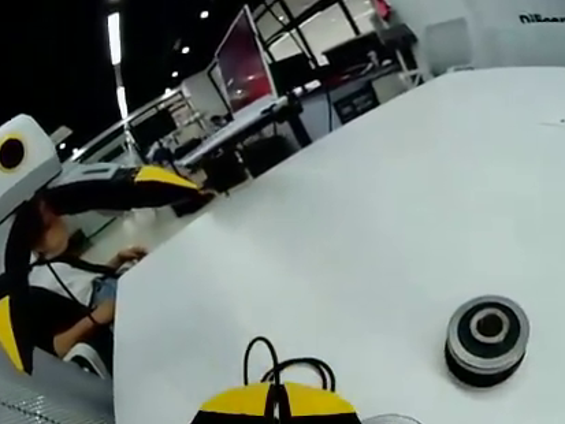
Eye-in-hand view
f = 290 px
In this image, the depth of pixel <415, 409> is roughly 9.9 cm.
In this image, the depth of pixel <434, 271> is roughly 17.0 cm.
In this image, the depth of pixel <345, 389> is roughly 12.7 cm.
In this image, the depth of pixel <166, 118> is roughly 335.3 cm.
In this image, the depth of pixel <174, 107> is roughly 451.2 cm.
In this image, the depth of pixel <324, 26> is roughly 337.1 cm.
Seen from the camera, pixel <474, 84> lies at a depth of 58.2 cm.
